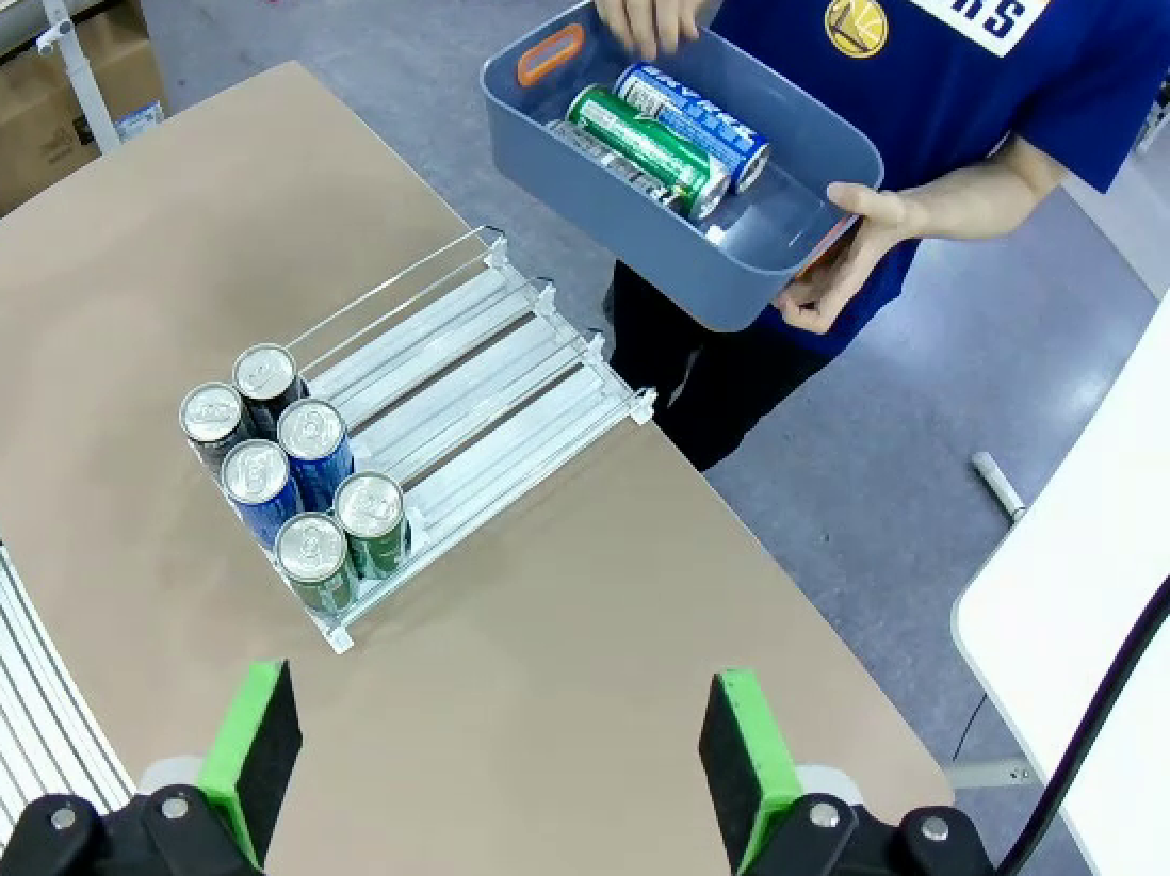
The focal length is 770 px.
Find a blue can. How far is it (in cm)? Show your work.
Pixel: (258, 484)
Edges: (237, 508), (291, 472)
Apparent size = sqrt((291 - 237)^2 + (508 - 472)^2) = 65 px
Actual size ≈ 4.8 cm
Distance = focal length * actual size / apparent size = 770 * 4.8 / 65 = 56.9 cm
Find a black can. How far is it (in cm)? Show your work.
Pixel: (267, 382)
Edges: (245, 402), (299, 376)
Apparent size = sqrt((299 - 245)^2 + (402 - 376)^2) = 60 px
Actual size ≈ 4.8 cm
Distance = focal length * actual size / apparent size = 770 * 4.8 / 60 = 61.6 cm
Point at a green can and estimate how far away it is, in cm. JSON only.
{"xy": [646, 141], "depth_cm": 55.0}
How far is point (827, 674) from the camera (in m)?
0.664
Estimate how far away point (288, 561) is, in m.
0.526
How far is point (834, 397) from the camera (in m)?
1.844
